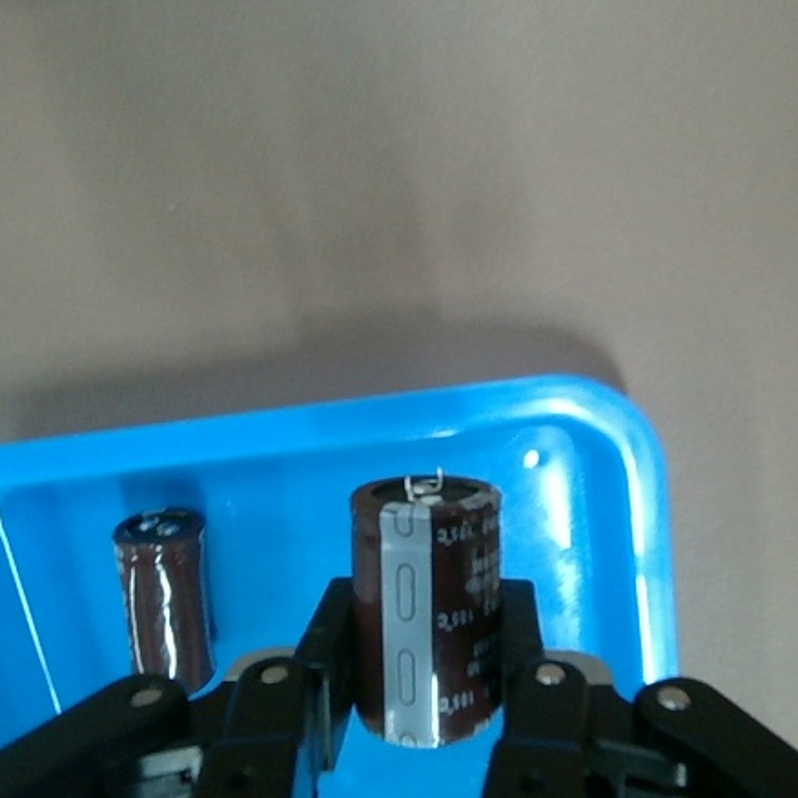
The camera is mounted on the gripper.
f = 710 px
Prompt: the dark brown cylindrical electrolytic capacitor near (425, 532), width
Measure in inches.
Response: 1.1in.

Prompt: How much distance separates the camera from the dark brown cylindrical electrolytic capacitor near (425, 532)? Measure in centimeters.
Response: 12.7cm.

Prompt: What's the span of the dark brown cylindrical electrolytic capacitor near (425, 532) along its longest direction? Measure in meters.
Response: 0.050m.

